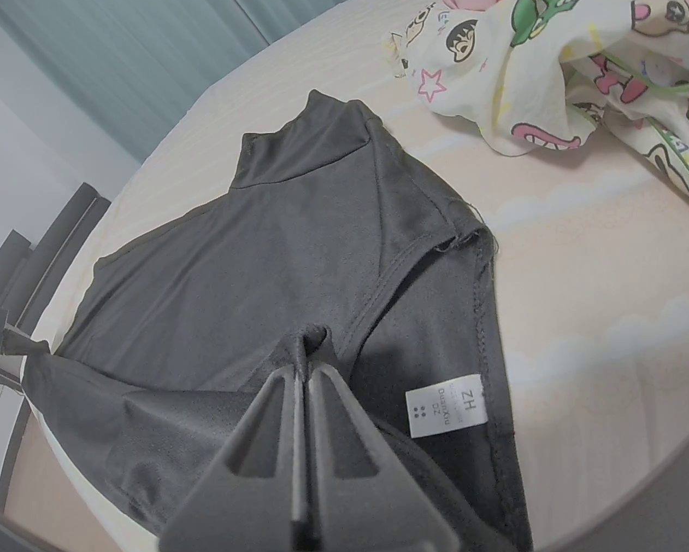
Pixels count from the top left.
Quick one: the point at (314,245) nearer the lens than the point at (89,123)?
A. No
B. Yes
B
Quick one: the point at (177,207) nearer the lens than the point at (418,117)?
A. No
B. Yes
A
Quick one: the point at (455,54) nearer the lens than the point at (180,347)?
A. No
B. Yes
B
